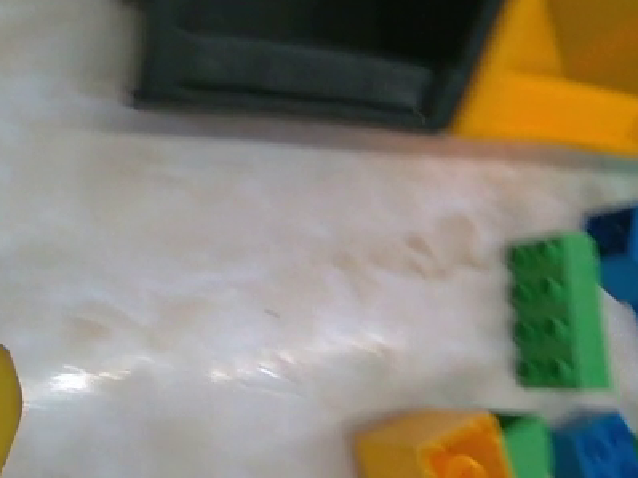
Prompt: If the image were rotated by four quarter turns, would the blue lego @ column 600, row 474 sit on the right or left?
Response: right

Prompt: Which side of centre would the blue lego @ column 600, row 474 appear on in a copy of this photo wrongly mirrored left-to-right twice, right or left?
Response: right

